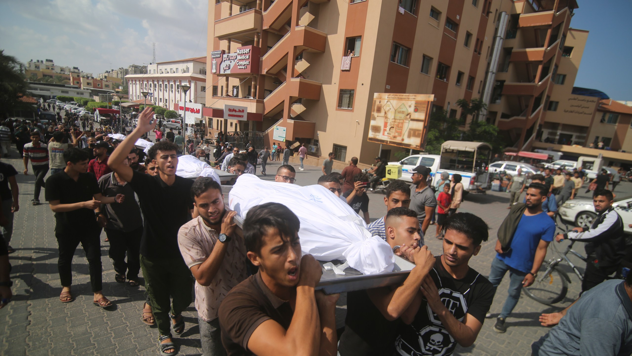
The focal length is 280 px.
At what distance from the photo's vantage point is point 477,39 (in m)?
24.1

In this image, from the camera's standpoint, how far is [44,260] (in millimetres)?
4516

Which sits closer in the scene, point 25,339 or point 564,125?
point 25,339

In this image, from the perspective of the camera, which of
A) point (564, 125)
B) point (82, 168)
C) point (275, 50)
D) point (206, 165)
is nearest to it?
point (82, 168)

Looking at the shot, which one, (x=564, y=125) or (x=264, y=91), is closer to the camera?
(x=264, y=91)

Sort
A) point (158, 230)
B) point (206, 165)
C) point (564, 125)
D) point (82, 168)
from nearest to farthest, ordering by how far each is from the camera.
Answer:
point (158, 230), point (82, 168), point (206, 165), point (564, 125)

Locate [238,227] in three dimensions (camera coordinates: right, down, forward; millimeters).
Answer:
(-589, 377, 2109)

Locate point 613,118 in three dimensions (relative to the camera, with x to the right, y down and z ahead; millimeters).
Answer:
(36760, -7401, 34375)

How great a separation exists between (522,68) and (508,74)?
2.61m

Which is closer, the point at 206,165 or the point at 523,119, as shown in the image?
the point at 206,165

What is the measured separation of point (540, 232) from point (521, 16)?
112 feet

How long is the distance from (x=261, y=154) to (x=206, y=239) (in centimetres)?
1268

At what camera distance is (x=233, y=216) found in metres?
2.10

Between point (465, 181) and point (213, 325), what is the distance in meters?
12.4

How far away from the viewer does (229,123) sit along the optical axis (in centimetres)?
2717

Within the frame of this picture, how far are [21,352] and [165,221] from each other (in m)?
1.97

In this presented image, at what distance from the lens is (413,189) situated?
13.6m

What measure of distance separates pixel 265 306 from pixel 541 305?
5.18m

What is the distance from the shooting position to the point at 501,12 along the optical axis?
26.2m

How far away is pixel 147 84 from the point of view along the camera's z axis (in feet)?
201

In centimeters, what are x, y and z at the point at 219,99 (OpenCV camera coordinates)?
(-938, -761, 2692)

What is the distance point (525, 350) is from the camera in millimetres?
3471

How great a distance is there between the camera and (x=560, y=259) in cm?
439
